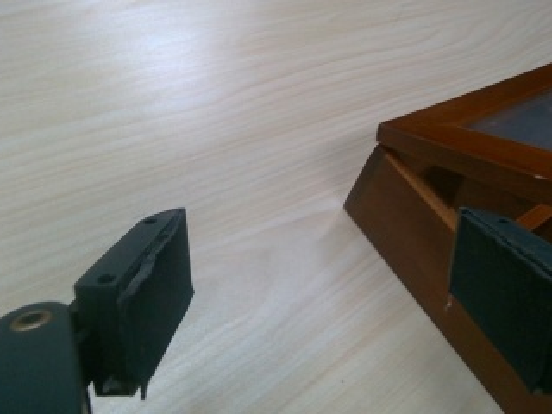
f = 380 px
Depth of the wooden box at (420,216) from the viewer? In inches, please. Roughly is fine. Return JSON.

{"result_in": 7}

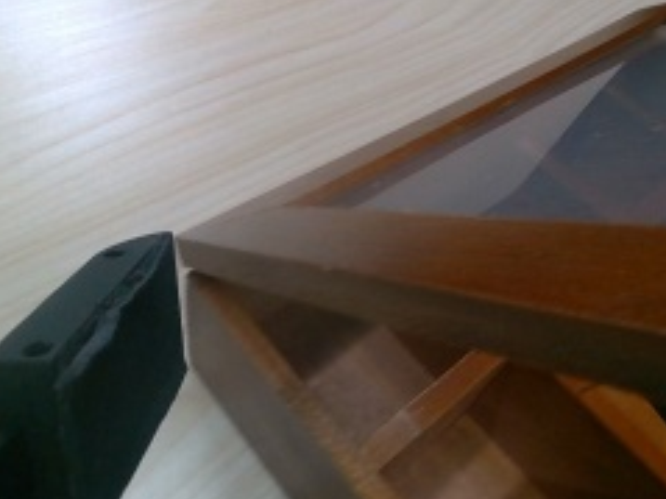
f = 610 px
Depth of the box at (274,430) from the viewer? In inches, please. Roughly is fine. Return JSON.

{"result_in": 6}

